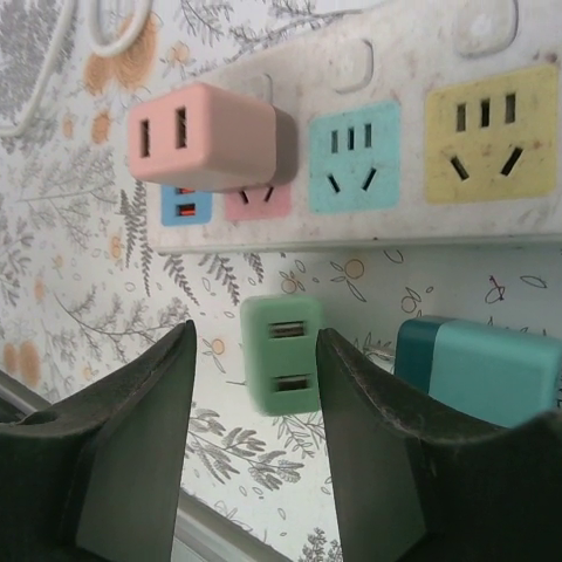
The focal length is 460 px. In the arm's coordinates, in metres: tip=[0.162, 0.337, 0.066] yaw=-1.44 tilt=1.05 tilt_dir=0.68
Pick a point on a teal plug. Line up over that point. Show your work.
Teal plug: pixel (280, 327)
Spot straight below the gripper: (296, 331)
Offset right in the image ~ -0.005 m
Offset up in the image ~ 0.002 m
Image right, in the arm's axes = (cos(yaw), sin(yaw)) = (cos(-1.44), sin(-1.44)) = (0.130, -0.991)
Image up, in the arm's axes = (-sin(yaw), cos(yaw)) = (0.991, 0.130)
Move = offset right * image right + offset up * image up = -0.005 * (0.130, -0.991) + 0.002 * (0.991, 0.130) = (0.001, 0.005) m
Target = tip + move = (0.162, 0.337) + (0.001, 0.005) = (0.163, 0.342) m
Distance to move = sqrt(0.001**2 + 0.005**2) = 0.005 m
Lined up before moving (within 0.02 m)? 0.005 < 0.02, so yes
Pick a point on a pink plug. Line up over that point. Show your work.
Pink plug: pixel (203, 137)
Spot straight below the gripper: (296, 331)
Offset right in the image ~ -0.002 m
Offset up in the image ~ 0.061 m
Image right, in the arm's axes = (cos(yaw), sin(yaw)) = (cos(-1.44), sin(-1.44)) = (0.130, -0.991)
Image up, in the arm's axes = (-sin(yaw), cos(yaw)) = (0.991, 0.130)
Move = offset right * image right + offset up * image up = -0.002 * (0.130, -0.991) + 0.061 * (0.991, 0.130) = (0.060, 0.010) m
Target = tip + move = (0.162, 0.337) + (0.060, 0.010) = (0.222, 0.347) m
Distance to move = sqrt(0.060**2 + 0.010**2) = 0.061 m
Lined up before moving (within 0.02 m)? 0.061 >= 0.02, so no
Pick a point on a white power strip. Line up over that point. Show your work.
White power strip: pixel (491, 135)
Spot straight below the gripper: (296, 331)
Offset right in the image ~ 0.062 m
Offset up in the image ~ 0.060 m
Image right, in the arm's axes = (cos(yaw), sin(yaw)) = (cos(-1.44), sin(-1.44)) = (0.130, -0.991)
Image up, in the arm's axes = (-sin(yaw), cos(yaw)) = (0.991, 0.130)
Move = offset right * image right + offset up * image up = 0.062 * (0.130, -0.991) + 0.060 * (0.991, 0.130) = (0.068, -0.054) m
Target = tip + move = (0.162, 0.337) + (0.068, -0.054) = (0.230, 0.283) m
Distance to move = sqrt(0.068**2 + (-0.054)**2) = 0.087 m
Lined up before moving (within 0.02 m)? 0.087 >= 0.02, so no
